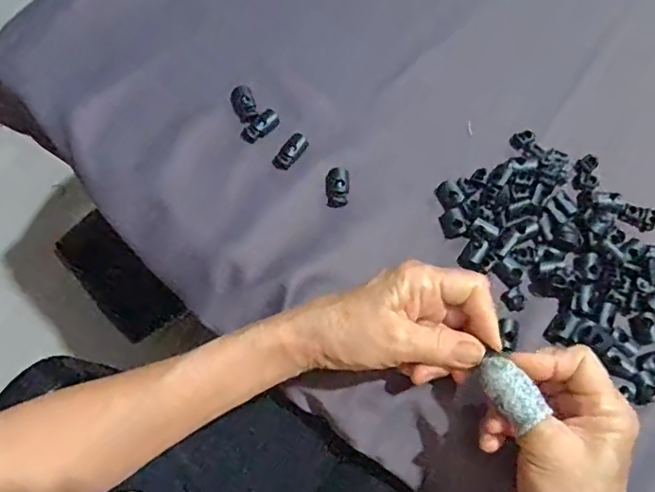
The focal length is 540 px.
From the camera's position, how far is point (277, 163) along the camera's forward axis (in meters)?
0.406

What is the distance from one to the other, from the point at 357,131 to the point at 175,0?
18.6 cm

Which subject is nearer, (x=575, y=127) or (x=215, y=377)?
(x=215, y=377)

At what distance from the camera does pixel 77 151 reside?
43.2 cm

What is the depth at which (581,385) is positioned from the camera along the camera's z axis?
287 mm

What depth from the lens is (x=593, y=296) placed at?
36.1 centimetres

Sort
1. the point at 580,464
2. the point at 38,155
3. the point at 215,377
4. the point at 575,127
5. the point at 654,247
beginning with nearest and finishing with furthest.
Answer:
the point at 580,464
the point at 215,377
the point at 654,247
the point at 575,127
the point at 38,155

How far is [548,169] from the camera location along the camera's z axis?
1.302 feet

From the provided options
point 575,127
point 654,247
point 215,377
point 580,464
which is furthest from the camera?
point 575,127

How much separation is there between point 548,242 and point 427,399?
0.140 metres

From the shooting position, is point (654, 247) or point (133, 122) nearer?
point (654, 247)

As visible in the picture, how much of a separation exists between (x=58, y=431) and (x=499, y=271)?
28.5 centimetres

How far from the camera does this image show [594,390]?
0.285 meters

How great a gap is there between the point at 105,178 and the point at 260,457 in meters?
0.247

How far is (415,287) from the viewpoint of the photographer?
0.997 feet

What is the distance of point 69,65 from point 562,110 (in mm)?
393

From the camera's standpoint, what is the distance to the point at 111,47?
17.26 inches

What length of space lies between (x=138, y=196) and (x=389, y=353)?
237 millimetres

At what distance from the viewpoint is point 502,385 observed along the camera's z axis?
28.9 cm

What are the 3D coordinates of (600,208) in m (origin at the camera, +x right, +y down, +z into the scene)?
(0.198, -0.027, 0.385)

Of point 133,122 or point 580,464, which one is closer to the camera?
point 580,464

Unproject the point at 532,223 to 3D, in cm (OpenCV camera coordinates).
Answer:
(14.7, -1.6, 38.0)

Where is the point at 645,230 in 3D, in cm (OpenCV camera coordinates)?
(23.0, -1.1, 38.3)
